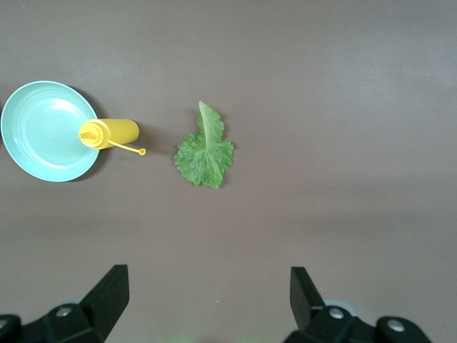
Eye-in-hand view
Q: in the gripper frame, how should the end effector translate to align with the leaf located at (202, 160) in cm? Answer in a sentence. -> I'd say 4.2cm left and 3.8cm up.
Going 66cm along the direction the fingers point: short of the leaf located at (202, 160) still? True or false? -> false
